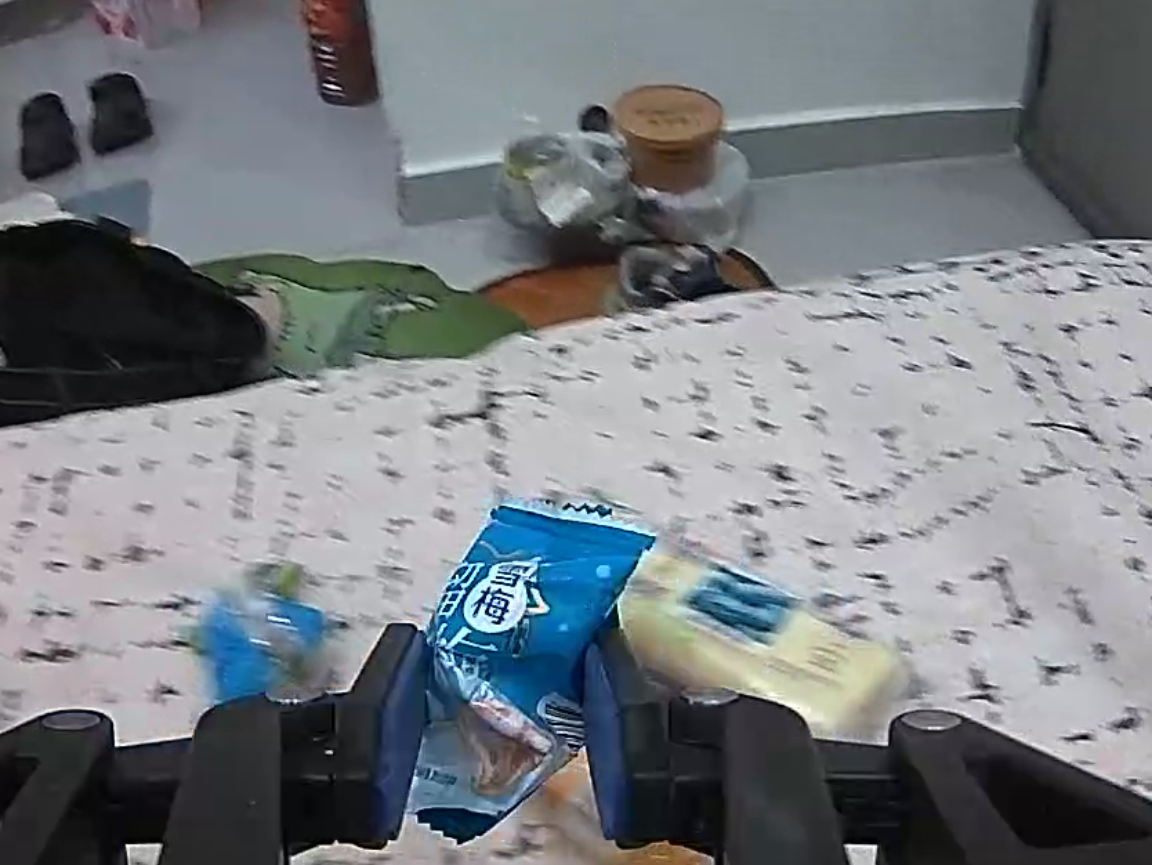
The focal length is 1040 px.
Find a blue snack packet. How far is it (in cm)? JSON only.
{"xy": [529, 599], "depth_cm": 13.8}
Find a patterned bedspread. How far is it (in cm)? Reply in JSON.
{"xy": [1136, 524], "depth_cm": 28.2}
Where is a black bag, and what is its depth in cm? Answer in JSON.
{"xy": [61, 318], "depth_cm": 101.3}
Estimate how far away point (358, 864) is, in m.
0.27
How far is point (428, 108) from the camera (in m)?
1.38
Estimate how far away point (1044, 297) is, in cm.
38.9
